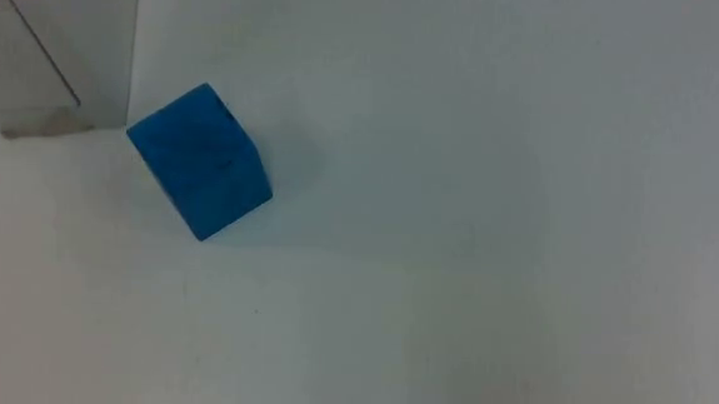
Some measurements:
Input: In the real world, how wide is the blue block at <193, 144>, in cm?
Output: 5
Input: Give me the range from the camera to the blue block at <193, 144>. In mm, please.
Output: 381
